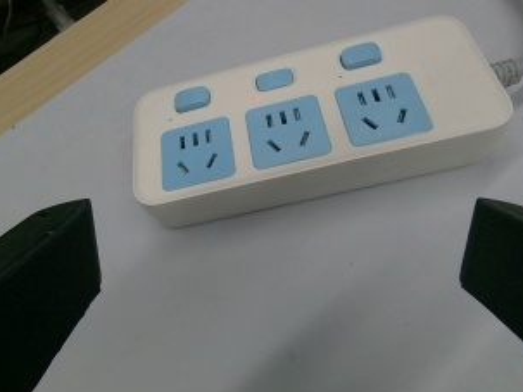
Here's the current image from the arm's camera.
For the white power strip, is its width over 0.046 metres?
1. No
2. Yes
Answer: 2
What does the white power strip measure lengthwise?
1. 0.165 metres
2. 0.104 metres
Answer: 1
